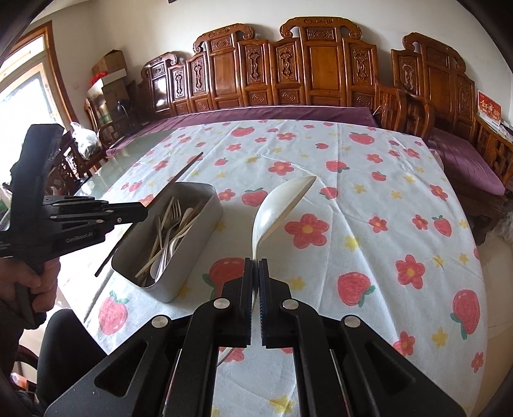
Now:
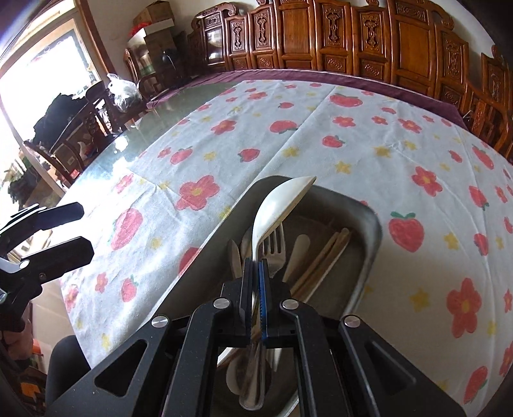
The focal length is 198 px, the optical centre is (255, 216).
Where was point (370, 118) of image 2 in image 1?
[254, 140]
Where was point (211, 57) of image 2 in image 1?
[158, 104]
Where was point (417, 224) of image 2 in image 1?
[263, 192]
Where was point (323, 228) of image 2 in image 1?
[202, 205]
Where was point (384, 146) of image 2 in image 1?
[255, 155]
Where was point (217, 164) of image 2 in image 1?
[155, 187]
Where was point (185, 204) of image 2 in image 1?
hidden
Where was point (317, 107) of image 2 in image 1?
[219, 141]
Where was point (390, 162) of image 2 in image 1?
[255, 164]
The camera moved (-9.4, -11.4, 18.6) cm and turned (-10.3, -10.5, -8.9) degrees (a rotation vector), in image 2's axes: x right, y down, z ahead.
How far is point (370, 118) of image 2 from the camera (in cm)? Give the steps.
In image 1: (254, 140)
Lens distortion: too large to triangulate
Estimated depth ≈ 31.0 cm
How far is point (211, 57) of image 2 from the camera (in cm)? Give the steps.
In image 1: (158, 104)
Lens distortion: too large to triangulate
Estimated depth ≈ 121.8 cm
